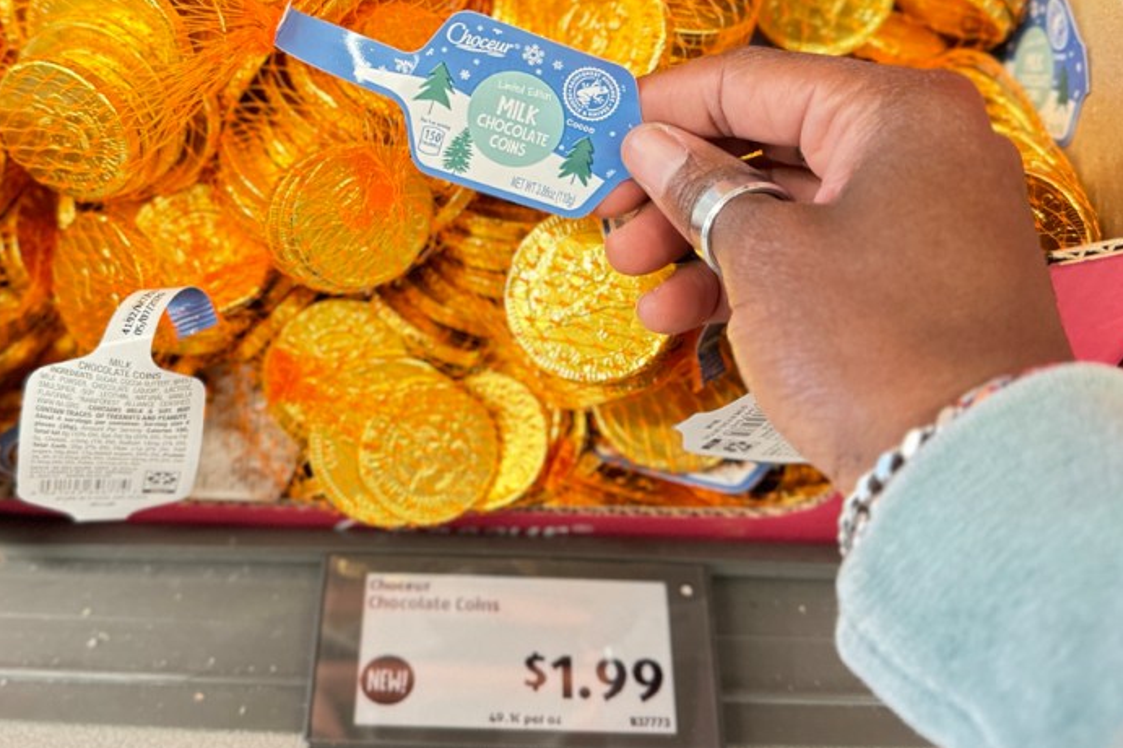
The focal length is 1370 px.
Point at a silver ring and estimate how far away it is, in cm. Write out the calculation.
Position in the image: (715, 207)
Endpoints: (691, 241), (771, 181)
Size in pixels = √((771 − 691)² + (241 − 181)²) = 100 px
Real size ≈ 2.4 cm
Depth = focal length × real size / size in pixels = 1370 × 2.4 / 100 = 32.9 cm
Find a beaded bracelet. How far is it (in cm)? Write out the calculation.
Position in the image: (902, 456)
Endpoints: (837, 527), (1029, 371)
Size in pixels = √((1029 − 837)² + (527 − 371)²) = 247 px
Real size ≈ 5.1 cm
Depth = focal length × real size / size in pixels = 1370 × 5.1 / 247 = 28.3 cm
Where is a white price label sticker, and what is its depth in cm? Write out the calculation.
Position in the image: (515, 656)
Endpoints: (359, 649), (668, 659)
Size in pixels = √((668 − 359)² + (659 − 649)²) = 309 px
Real size ≈ 9.2 cm
Depth = focal length × real size / size in pixels = 1370 × 9.2 / 309 = 40.8 cm
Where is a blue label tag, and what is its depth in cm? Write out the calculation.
Position in the image: (491, 106)
Endpoints: (280, 28), (618, 152)
Size in pixels = √((618 − 280)² + (152 − 28)²) = 360 px
Real size ≈ 9.7 cm
Depth = focal length × real size / size in pixels = 1370 × 9.7 / 360 = 36.9 cm
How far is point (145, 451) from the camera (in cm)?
38.9
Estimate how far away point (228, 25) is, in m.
0.40
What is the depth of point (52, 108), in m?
0.39
